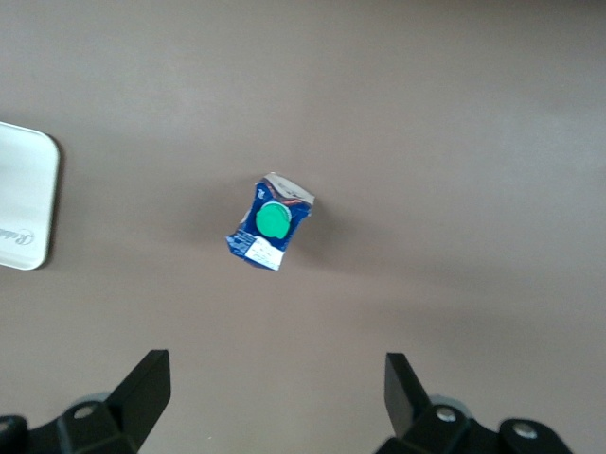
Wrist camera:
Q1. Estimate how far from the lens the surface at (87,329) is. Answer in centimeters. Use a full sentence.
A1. The surface at (87,329) is at a depth of 60.4 centimeters.

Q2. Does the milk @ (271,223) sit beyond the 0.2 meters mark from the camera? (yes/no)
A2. Yes.

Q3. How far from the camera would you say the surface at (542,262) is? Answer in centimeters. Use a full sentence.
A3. The distance from the camera to the surface at (542,262) is 55.0 centimeters.

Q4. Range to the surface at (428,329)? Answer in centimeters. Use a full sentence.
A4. From the viewpoint of this photo, the surface at (428,329) is 57.8 centimeters away.

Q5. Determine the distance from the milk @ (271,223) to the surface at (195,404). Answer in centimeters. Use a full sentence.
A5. Taking depth into account, the milk @ (271,223) and the surface at (195,404) are 43.2 centimeters apart.

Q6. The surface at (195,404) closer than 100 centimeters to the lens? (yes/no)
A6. Yes.

